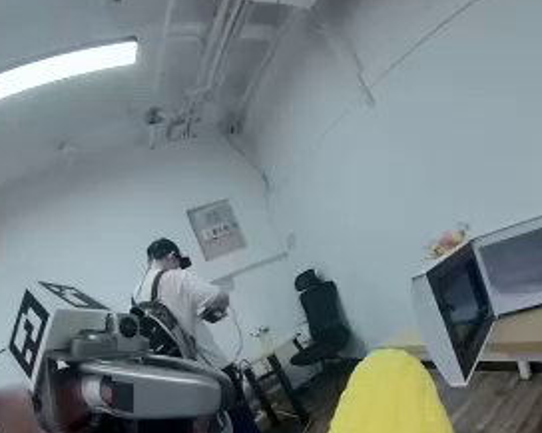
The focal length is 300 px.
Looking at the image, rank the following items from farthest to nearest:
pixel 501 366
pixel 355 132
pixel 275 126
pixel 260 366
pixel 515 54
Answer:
pixel 275 126 > pixel 260 366 > pixel 355 132 > pixel 501 366 > pixel 515 54

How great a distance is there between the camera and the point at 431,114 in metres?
1.66

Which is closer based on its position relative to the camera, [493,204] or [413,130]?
[493,204]

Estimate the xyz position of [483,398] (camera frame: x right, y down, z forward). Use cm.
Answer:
(116.9, 99.4, 119.9)

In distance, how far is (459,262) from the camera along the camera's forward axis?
0.59m

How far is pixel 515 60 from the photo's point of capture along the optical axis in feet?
3.84

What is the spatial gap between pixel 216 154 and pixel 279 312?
6.087 feet

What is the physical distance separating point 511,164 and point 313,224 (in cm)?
190.7

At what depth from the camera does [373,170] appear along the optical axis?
2.15 m

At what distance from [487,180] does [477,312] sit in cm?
113.0

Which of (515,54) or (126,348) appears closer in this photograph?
(126,348)

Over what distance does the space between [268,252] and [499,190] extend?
2491 mm

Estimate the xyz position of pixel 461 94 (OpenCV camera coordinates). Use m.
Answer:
(0.939, -0.730, 1.463)

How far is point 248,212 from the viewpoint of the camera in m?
3.52

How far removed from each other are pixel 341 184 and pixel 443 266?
2.01 metres

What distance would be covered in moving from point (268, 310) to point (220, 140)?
6.420 feet

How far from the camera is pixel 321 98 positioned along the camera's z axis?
2528mm

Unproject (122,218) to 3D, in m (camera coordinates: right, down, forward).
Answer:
(-1.405, -0.038, 3.060)

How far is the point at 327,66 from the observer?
94.39 inches

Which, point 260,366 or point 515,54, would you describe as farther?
point 260,366

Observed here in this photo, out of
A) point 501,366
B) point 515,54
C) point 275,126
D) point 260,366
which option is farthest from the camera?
point 275,126

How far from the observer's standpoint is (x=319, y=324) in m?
2.92

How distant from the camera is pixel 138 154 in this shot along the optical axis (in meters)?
3.35
